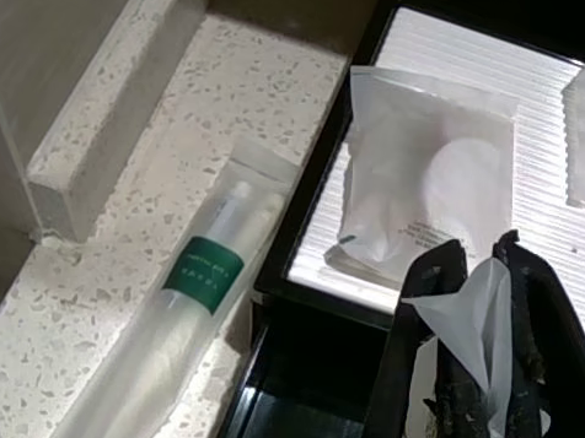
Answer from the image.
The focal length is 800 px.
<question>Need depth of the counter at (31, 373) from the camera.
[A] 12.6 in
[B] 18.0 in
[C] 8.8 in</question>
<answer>A</answer>
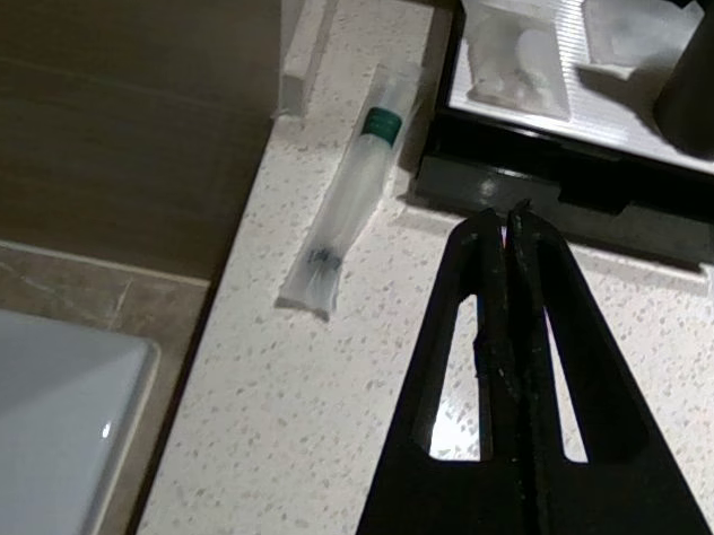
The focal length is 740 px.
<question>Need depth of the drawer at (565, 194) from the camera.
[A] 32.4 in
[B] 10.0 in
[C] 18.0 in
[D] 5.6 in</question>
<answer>C</answer>
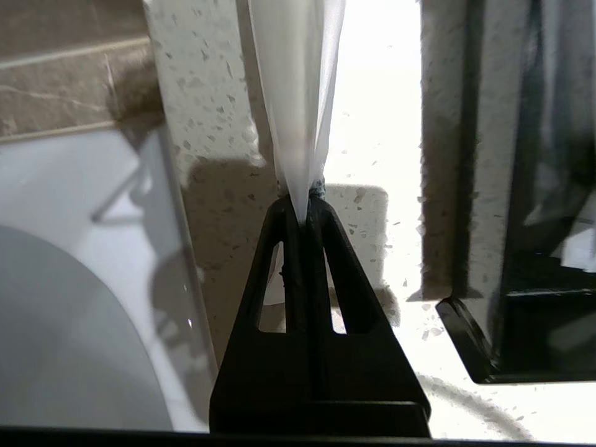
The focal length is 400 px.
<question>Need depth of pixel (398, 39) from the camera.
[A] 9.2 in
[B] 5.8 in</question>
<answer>B</answer>
